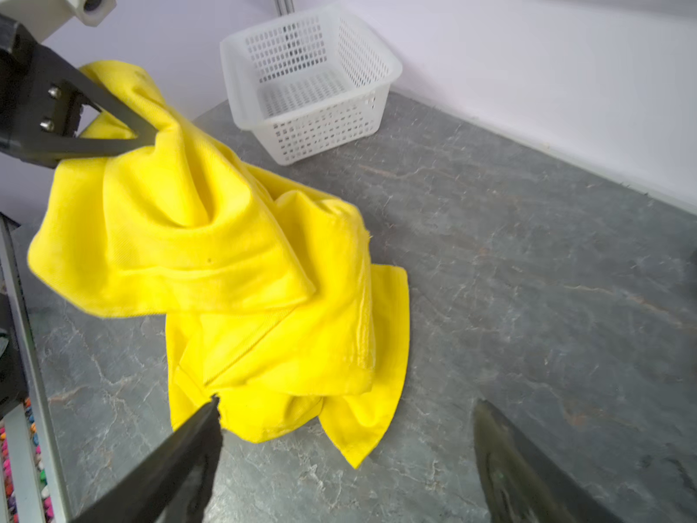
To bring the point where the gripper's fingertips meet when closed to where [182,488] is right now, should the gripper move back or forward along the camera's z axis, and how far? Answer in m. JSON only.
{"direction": "back", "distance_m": 0.018}

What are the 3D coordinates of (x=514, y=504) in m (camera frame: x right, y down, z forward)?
(0.043, 0.059, 0.078)

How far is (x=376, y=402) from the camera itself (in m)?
0.296

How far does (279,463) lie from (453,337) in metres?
0.215

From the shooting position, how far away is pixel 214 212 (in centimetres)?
20.2

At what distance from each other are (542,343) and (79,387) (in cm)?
53.5

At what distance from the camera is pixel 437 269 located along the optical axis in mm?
373

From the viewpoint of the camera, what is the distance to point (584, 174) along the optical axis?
421 millimetres

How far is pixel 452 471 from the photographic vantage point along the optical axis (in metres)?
0.269

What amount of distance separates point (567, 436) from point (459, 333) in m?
0.119

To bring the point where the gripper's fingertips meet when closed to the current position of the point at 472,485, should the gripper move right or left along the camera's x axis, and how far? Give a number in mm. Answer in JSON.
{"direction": "right", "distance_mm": 110}

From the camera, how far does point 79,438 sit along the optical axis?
32.5cm

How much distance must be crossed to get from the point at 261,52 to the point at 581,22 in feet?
1.844

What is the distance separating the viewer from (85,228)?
0.668 ft

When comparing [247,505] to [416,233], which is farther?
[416,233]

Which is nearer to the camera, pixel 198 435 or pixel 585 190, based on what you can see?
pixel 198 435

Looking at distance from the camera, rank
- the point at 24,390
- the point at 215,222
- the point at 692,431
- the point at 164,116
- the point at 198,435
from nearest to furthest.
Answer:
the point at 198,435, the point at 215,222, the point at 164,116, the point at 692,431, the point at 24,390

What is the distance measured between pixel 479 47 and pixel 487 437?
54.8cm

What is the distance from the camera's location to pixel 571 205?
0.396 m

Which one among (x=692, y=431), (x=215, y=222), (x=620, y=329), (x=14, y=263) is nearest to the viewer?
(x=215, y=222)

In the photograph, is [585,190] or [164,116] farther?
[585,190]

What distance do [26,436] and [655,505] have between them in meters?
0.617

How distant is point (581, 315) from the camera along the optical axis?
32.3 centimetres

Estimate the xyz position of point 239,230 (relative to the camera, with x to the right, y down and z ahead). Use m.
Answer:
(-0.072, -0.019, 0.194)

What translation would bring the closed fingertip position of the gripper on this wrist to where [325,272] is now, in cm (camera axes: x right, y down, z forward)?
(-1.6, -4.0, 13.3)

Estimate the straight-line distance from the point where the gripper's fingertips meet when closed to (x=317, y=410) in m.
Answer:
0.219

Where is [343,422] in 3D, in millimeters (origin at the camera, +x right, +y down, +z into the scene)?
(-5, 146, 289)
